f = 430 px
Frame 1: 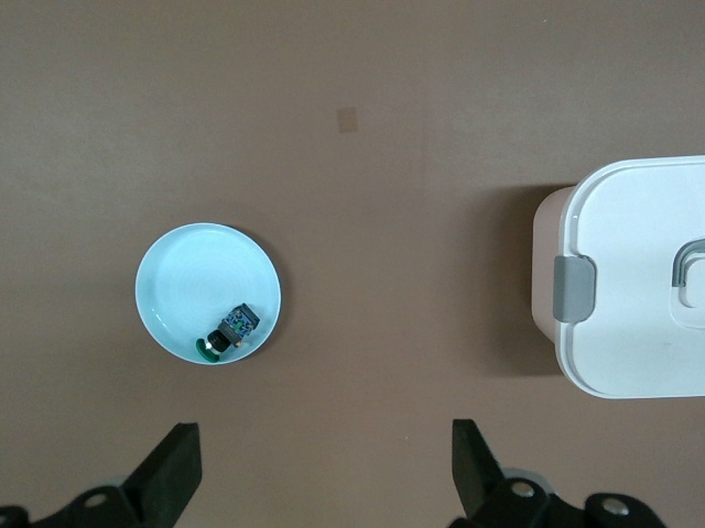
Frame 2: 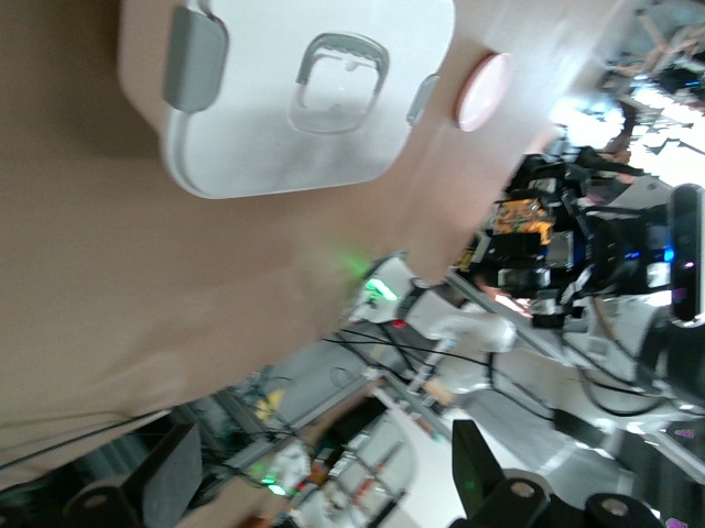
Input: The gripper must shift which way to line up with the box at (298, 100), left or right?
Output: Left
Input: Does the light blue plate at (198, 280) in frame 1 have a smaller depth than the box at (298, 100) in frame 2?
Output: No
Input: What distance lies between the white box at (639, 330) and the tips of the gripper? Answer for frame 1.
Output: 36.7 cm
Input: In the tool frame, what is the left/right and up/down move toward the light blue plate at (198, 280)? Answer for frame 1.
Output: 19.5 cm left, then 1.2 cm up
